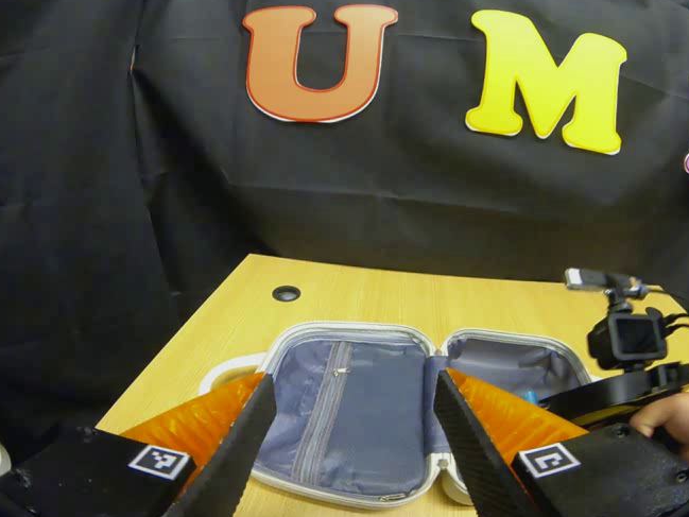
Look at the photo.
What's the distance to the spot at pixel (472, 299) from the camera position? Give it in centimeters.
59.9 cm
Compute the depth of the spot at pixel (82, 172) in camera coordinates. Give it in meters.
0.468 m
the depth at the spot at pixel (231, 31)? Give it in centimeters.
48.8 cm
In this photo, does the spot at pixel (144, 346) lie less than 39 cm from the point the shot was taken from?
no
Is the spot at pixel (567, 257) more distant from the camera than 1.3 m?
no
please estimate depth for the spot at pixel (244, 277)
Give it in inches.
24.6 in
